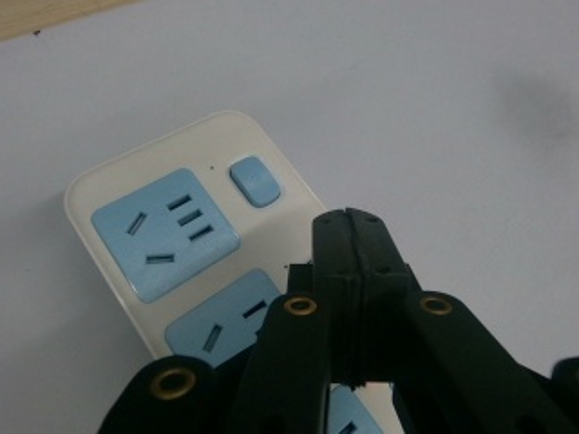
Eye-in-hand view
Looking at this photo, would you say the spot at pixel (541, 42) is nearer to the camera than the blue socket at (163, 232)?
No
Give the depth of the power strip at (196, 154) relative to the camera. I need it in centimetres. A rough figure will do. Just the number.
14
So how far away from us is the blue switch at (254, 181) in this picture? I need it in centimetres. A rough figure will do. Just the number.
13
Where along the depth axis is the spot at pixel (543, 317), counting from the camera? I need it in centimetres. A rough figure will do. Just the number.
17
